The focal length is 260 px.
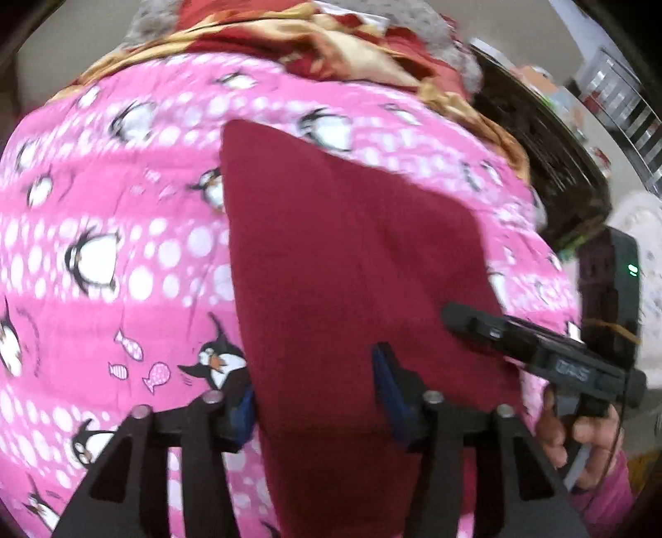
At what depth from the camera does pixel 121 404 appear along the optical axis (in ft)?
0.344

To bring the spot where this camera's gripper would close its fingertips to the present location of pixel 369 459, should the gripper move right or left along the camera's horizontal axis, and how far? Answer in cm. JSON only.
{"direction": "right", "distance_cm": 2.1}

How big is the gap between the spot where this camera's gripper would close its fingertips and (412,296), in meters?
0.059

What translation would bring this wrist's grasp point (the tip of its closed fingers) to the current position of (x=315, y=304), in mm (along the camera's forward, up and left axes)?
(-23, 26, 2)

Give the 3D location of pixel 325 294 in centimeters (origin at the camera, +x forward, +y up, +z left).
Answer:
(11.1, -0.5, -0.2)

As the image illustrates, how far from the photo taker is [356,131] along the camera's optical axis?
0.215 m

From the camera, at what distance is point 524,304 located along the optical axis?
276 mm

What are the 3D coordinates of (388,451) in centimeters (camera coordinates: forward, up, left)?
(9.1, -7.4, -3.0)

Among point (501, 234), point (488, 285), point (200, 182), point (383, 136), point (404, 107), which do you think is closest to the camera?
point (488, 285)

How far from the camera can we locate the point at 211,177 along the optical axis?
0.180 m

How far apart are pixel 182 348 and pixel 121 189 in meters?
0.140

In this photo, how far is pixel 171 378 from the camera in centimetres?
12.4

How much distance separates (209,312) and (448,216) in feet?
0.557

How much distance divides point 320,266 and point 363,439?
0.259 ft

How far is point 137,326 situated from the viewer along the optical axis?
0.419 ft

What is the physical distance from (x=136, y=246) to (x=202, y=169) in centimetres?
8.3

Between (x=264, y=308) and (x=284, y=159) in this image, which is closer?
(x=264, y=308)

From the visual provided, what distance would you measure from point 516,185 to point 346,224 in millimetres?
579

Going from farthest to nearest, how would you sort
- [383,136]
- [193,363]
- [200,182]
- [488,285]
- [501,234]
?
[501,234]
[383,136]
[200,182]
[488,285]
[193,363]

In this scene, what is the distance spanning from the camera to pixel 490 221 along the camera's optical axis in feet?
0.836

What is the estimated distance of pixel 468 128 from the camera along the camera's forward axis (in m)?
0.422

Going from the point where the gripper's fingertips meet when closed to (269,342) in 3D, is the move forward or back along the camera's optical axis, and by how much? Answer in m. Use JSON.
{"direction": "back", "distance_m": 0.032}

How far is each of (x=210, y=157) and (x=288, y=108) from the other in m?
0.086

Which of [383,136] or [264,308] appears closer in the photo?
[264,308]

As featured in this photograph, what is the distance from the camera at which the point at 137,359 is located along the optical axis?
0.392 ft

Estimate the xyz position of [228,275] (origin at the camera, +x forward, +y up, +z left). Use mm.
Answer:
(160, 5, 61)

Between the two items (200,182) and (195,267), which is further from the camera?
(200,182)
